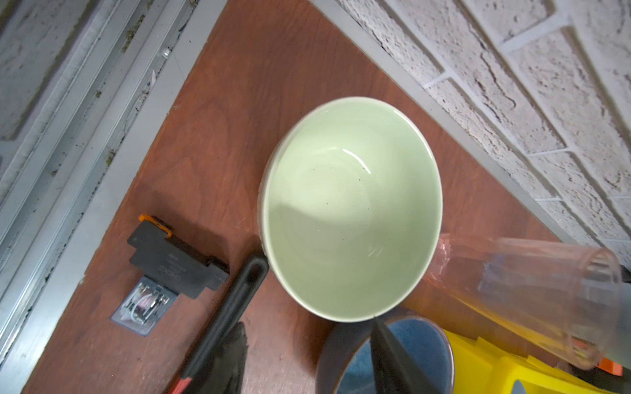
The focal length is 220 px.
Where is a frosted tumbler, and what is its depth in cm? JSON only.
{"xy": [546, 289], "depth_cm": 17.2}
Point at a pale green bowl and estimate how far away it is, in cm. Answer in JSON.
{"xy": [351, 194], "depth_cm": 23.3}
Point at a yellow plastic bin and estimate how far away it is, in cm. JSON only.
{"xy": [489, 370], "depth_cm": 21.0}
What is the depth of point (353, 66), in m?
0.249
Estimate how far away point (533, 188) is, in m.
0.374
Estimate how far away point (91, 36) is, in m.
0.174
